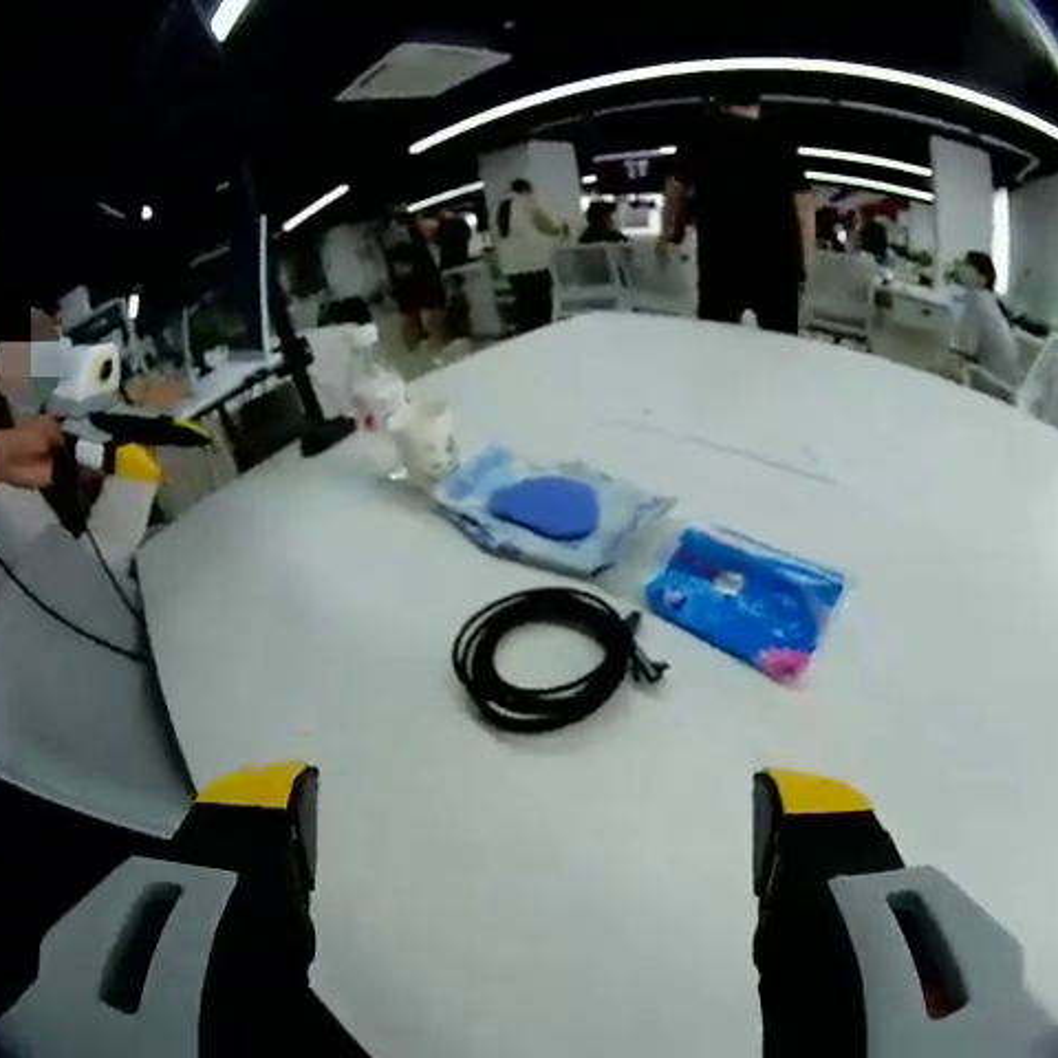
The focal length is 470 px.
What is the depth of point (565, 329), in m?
1.004
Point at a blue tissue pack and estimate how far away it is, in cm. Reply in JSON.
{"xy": [754, 600], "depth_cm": 29.2}
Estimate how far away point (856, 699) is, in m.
0.221
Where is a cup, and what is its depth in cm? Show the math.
Location: (422, 428)
Edges: (399, 454), (452, 432)
Span in the image = sqrt((452 - 399)**2 + (454 - 432)**2) = 57 px
Real span ~ 5.7 cm
Distance = focal length * real span / span in the image = 470 * 5.7 / 57 = 47.0 cm
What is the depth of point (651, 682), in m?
0.257
